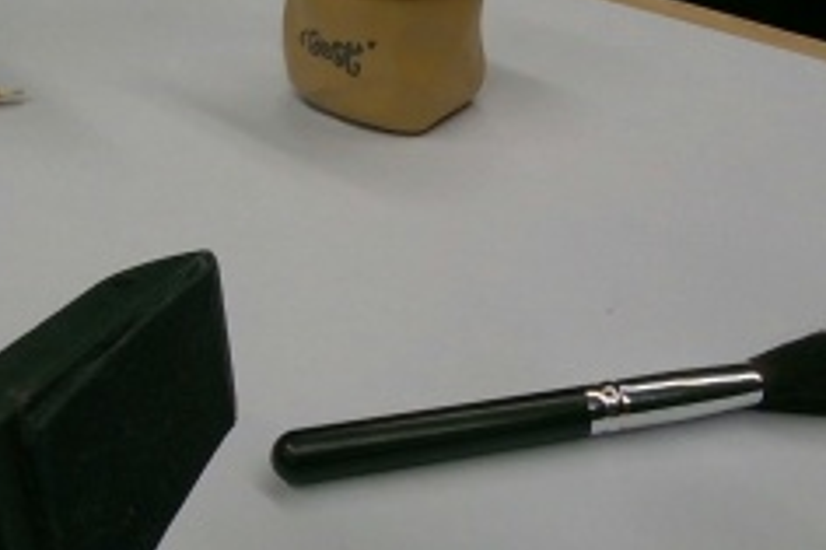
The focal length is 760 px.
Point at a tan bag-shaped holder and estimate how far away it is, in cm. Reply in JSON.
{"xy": [386, 54], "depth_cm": 29.0}
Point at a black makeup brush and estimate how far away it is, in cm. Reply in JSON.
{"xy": [806, 380], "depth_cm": 19.3}
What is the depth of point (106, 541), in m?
0.06
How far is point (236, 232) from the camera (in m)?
0.25
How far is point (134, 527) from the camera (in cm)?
6.8
